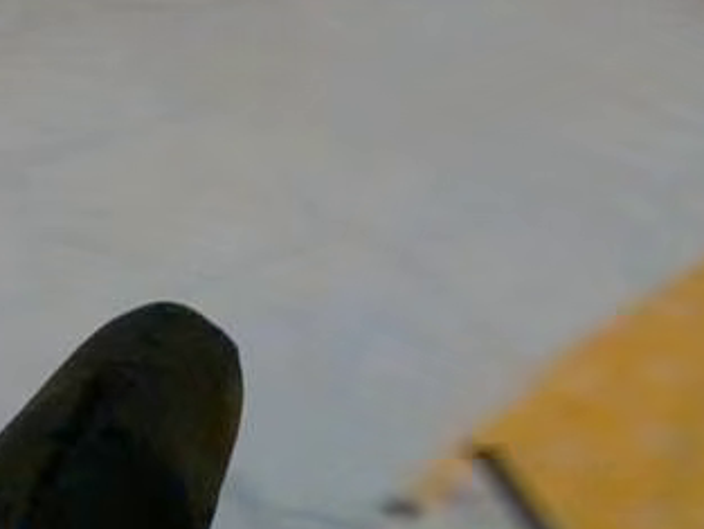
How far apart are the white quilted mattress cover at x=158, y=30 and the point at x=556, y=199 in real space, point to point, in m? approximately 0.26 m
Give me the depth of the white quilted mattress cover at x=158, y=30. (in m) approximately 0.52 m
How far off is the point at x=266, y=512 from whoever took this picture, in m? approximately 0.29 m
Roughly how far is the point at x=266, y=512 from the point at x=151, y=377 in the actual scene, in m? approximately 0.22 m
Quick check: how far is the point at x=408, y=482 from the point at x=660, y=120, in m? approximately 0.23 m
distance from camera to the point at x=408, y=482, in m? approximately 0.28 m
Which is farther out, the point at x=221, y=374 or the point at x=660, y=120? the point at x=660, y=120
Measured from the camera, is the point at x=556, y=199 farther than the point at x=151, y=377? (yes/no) yes
